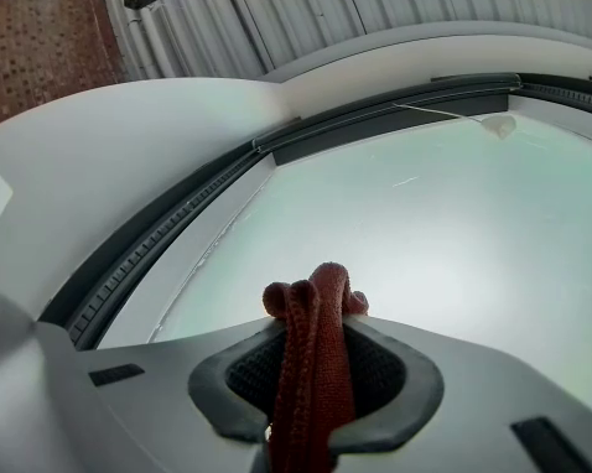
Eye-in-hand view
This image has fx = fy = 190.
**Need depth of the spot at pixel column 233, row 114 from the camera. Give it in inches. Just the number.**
22.1

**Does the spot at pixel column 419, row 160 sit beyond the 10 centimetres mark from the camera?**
Yes

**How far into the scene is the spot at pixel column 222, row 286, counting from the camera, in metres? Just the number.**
0.225

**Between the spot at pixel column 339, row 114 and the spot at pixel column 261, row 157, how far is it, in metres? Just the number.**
0.255

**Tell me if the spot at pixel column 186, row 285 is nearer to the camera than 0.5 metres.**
Yes

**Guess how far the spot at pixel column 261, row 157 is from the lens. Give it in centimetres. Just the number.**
52.7

